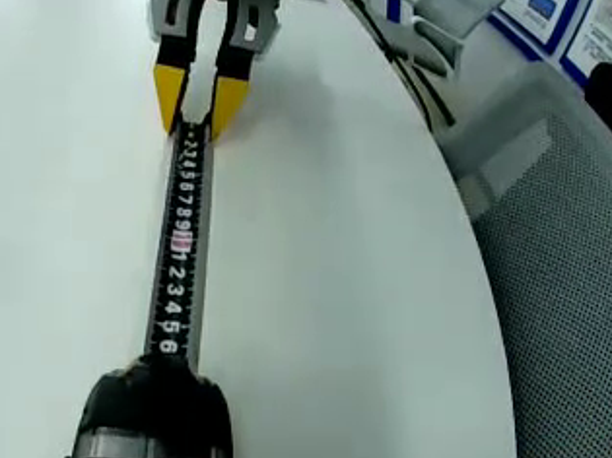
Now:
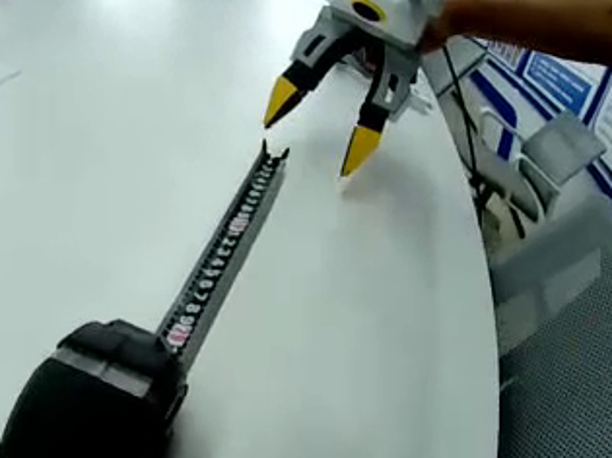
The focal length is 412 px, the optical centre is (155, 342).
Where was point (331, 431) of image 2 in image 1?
[345, 375]
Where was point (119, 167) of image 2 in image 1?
[29, 149]
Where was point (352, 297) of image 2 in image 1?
[321, 224]
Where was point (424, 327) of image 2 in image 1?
[396, 234]
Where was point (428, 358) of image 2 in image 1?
[409, 266]
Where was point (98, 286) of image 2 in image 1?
[56, 296]
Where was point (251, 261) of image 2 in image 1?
[208, 214]
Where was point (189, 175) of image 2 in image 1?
[108, 135]
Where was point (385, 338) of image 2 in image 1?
[365, 259]
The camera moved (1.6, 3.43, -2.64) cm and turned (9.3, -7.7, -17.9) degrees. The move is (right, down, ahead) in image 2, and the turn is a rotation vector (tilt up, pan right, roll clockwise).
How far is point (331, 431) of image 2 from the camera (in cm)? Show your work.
Same point in image 1: (345, 375)
Lens distortion: too large to triangulate
Depth by eye ≈ 20.9 cm
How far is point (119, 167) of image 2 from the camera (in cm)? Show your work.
Same point in image 1: (29, 149)
Lens distortion: too large to triangulate
Depth by eye ≈ 31.7 cm
